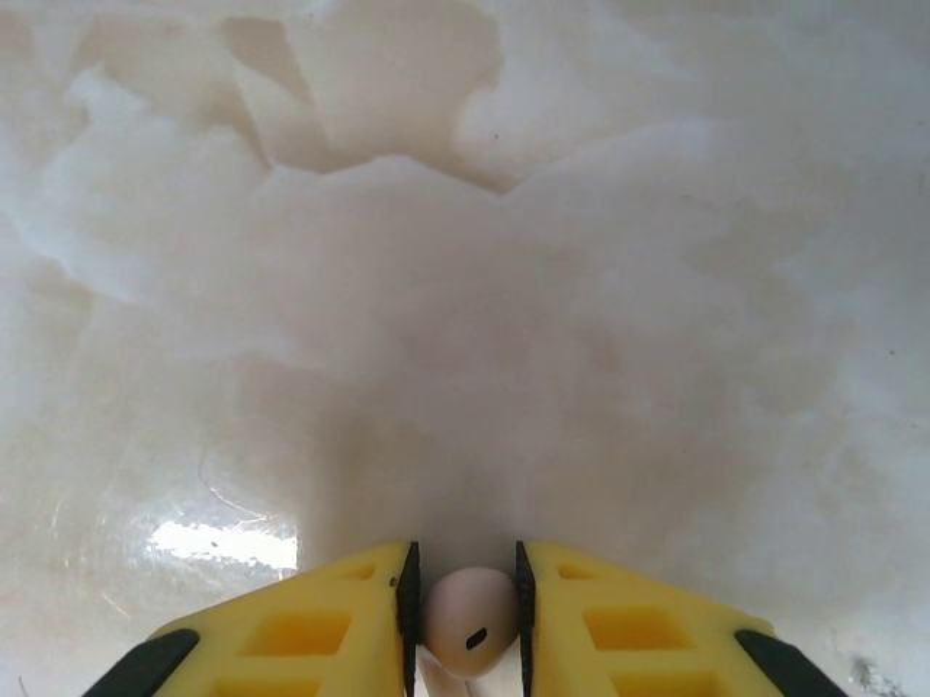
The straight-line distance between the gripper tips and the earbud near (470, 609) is 7 mm.
